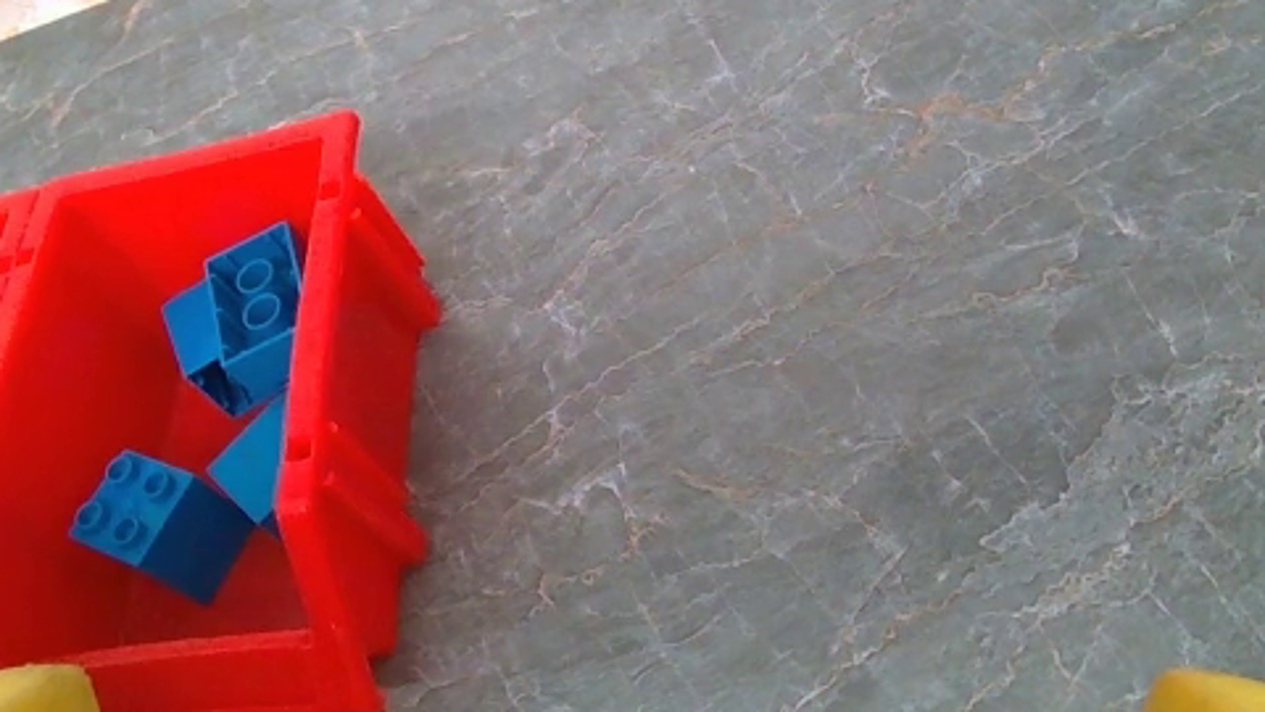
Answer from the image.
- Say the depth of the blue brick at (159, 518). Answer in centimeters. Return JSON.
- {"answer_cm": 31.5}
- Actual length of the blue brick at (159, 518), please. Answer in centimeters. Return JSON.
- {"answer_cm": 4.7}
- Give me the width of the blue brick at (159, 518), please. Answer in centimeters. Return JSON.
- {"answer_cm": 3.1}
